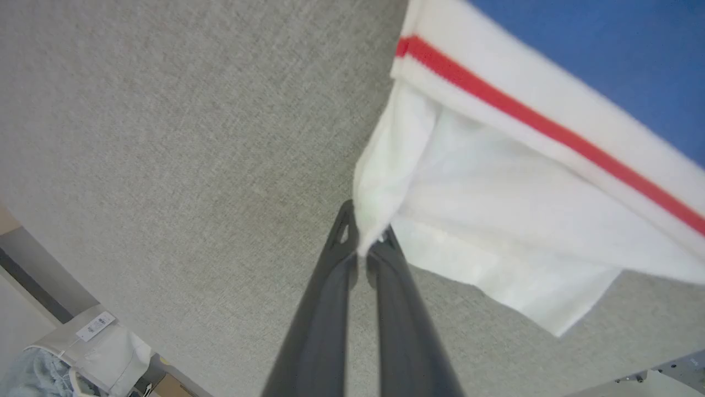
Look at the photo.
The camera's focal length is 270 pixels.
Tell me the distance from the viewpoint to the spot at pixel [192, 71]. Use centimetres.

I'd say 10.0cm.

Tell me the distance from the viewpoint to the spot at pixel [536, 235]. Use centimetres.

I'd say 9.2cm.

Tell me the distance from the viewpoint to the spot at pixel [156, 73]. Use centimetres.

I'd say 10.5cm.

Tell me the distance from the viewpoint to the spot at pixel [260, 274]. Use centimetres.

I'd say 13.9cm.

Tell me the distance from the viewpoint to the spot at pixel [155, 121]. Use centimetres.

I'd say 11.5cm.

Tell me the distance from the viewpoint to the spot at pixel [570, 138]. Use centimetres.

I'd say 7.6cm.

Distance of the spot at pixel [153, 307] from camera < 13cm? (Y/N)

N

